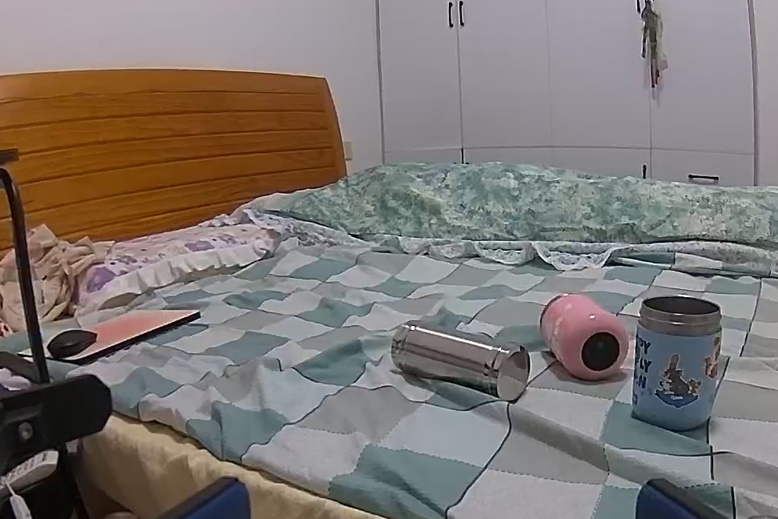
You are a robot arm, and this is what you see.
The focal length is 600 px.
**If the mouse is towed to the right on screen, is it being pulled toward the pink cup at pixel (587, 337)?**
Yes

**Would moving the gripper leftward in the image take it from the pink cup at pixel (587, 337) toward the mouse?**
Yes

**If the robot was trying to centre the light blue printed cup at pixel (681, 330), did its aim overshoot to the right?**
No

**If the camera fired its flash, would the light blue printed cup at pixel (681, 330) catch less of that light than the mouse?**
No

**Were both items moved onto the same ray from the camera without changing their distances, which would be the occluded one, the mouse or the light blue printed cup at pixel (681, 330)?**
The mouse

